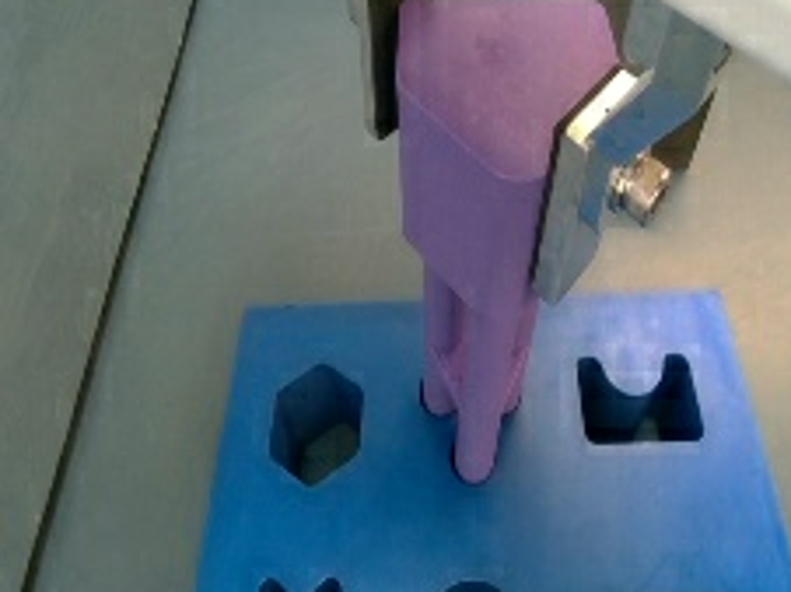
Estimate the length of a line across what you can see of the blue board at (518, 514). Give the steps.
True size ≈ 22.6 cm
Opposite edges: (211, 514), (778, 514)
Apparent size = 778 - 211 = 567 px
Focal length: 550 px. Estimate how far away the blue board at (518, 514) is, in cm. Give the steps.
Distance = focal length * true size / apparent size = 550 * 22.6 / 567 = 21.9 cm
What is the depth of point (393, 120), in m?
0.159
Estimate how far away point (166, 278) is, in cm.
33.3
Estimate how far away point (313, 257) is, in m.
0.337
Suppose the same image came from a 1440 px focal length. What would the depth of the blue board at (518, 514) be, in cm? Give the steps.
Distance = focal length * true size / apparent size = 1440 * 22.6 / 567 = 57.4 cm
